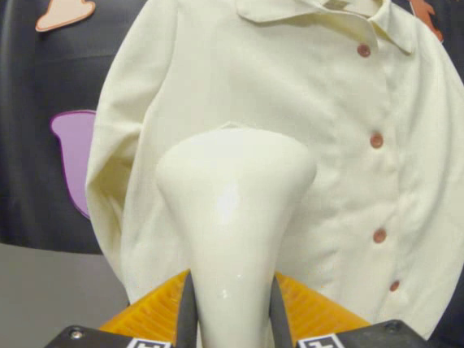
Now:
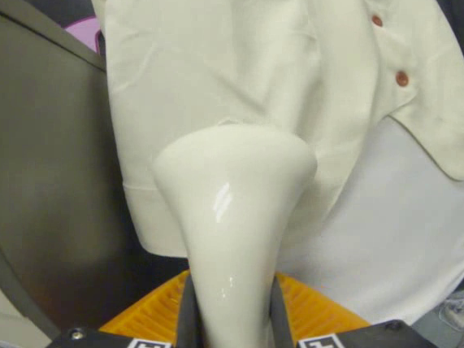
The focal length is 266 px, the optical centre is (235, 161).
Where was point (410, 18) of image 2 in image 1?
[440, 252]
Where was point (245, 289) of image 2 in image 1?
moved
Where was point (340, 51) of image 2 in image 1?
hidden
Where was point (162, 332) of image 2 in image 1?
on the gripper
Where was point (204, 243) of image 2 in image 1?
moved
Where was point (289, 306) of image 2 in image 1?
on the gripper
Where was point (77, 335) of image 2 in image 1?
on the gripper
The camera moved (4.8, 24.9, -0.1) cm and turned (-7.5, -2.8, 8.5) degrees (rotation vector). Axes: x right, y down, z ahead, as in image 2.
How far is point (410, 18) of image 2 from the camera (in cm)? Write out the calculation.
Same point in image 1: (440, 252)
Lens distortion: too large to triangulate
Depth by eye ≈ 21.9 cm
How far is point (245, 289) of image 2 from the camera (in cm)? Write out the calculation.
Same point in image 1: it moved, so can't triangulate
Depth by eye ≈ 11.2 cm
